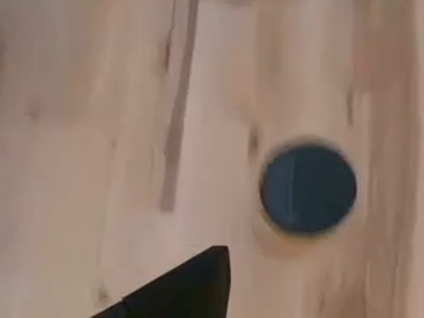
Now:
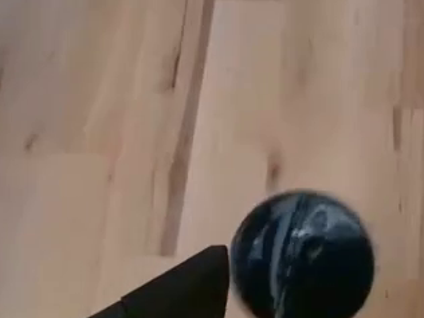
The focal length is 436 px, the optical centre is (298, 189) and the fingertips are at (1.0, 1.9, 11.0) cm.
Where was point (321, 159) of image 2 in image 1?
[292, 130]
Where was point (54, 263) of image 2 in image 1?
[63, 219]
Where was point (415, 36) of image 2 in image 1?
[361, 36]
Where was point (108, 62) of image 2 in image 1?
[105, 47]
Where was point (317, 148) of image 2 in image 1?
[288, 122]
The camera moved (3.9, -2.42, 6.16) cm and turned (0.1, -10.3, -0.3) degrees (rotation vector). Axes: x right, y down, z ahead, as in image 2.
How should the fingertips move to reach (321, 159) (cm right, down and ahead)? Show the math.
Match in image 1: (292, 130)
Lens distortion: small
Corrected for the turn = (292, 130) rotated by (-0.1, 10.3, 0.3) degrees = (371, 130)
Shift in x = 371 - 321 = 50 px
Pixels from centre = 371 - 298 = 73 px
Depth = (focal length · move right - pixels from centre · move ahead) / shift = (436 · 3.9 - 73 · 6.16) / 50 = (1700.4 - 449.68) / 50 = 1250.72 / 50 = 25.0 cm
Right of the camera = (x - centre x) · depth / focal length = (321 - 298) · 25.0 / 436 = 1.3 cm
Down from the camera = (y - centre y) · depth / focal length = (159 - 189) · 25.0 / 436 = -1.7 cm
From the fingertips = (right, down, depth) - fingertips = (1.3, -1.7, 25.0) - (1.0, 1.9, 11.0) = (0.3, -3.6, 14.0) cm
Would closing now pinch that exact spot? no
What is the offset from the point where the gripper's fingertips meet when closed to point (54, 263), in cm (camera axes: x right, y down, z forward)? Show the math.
Match in image 1: (63, 219)
Lens distortion: small
Corrected for the turn = (63, 219) rotated by (-0.1, 10.3, 0.3) degrees = (156, 217)
Shift in x = 156 - 54 = 102 px
Pixels from centre = 156 - 298 = -142 px
Depth = (focal length · move right - pixels from centre · move ahead) / shift = (436 · 3.9 - (-142) · 6.16) / 102 = (1700.4 - (-874.72)) / 102 = 2575.12 / 102 = 25.2 cm
Right of the camera = (x - centre x) · depth / focal length = (54 - 298) · 25.2 / 436 = -14.1 cm
Down from the camera = (y - centre y) · depth / focal length = (263 - 189) · 25.2 / 436 = 4.3 cm
From the fingertips = (right, down, depth) - fingertips = (-14.1, 4.3, 25.2) - (1.0, 1.9, 11.0) = (-15.1, 2.4, 14.2) cm
Would closing now pinch that exact spot? no
